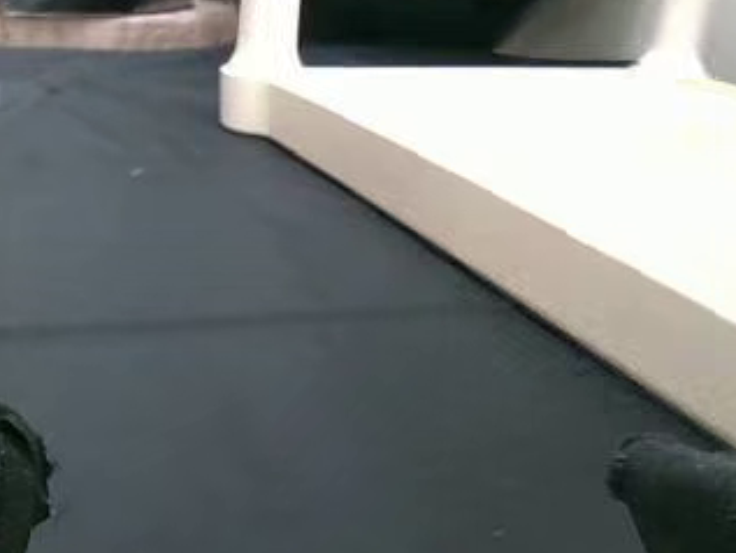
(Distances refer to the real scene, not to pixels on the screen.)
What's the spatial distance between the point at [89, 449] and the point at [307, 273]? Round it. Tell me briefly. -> Just about 15 cm.
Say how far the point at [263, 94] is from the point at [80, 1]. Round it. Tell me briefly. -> Just about 54 cm.
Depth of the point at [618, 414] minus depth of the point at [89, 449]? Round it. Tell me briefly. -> By about 5 cm.
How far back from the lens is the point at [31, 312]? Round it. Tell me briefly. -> 31 cm or so.
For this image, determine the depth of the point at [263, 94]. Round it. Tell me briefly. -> About 56 cm from the camera.
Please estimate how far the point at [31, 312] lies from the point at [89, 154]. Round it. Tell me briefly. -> About 20 cm, straight-line.
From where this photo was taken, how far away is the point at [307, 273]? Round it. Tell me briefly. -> About 37 cm from the camera.
